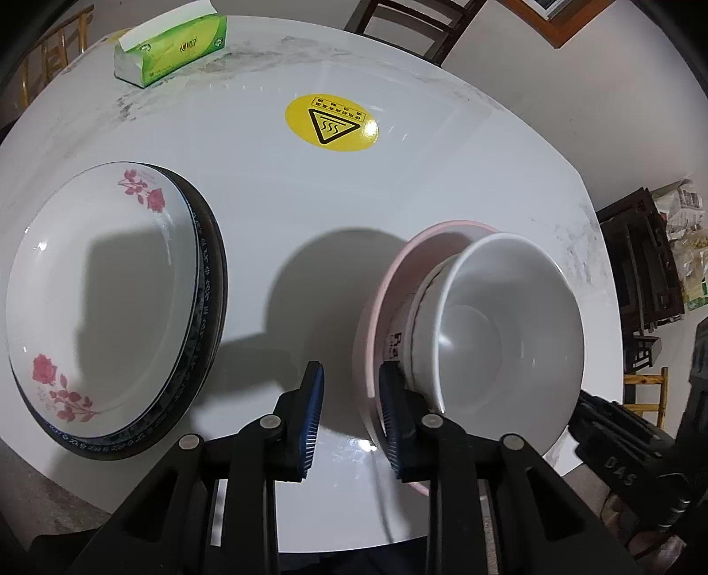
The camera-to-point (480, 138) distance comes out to 32.3cm.
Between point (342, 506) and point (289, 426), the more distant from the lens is point (342, 506).
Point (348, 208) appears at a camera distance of 21.0cm.
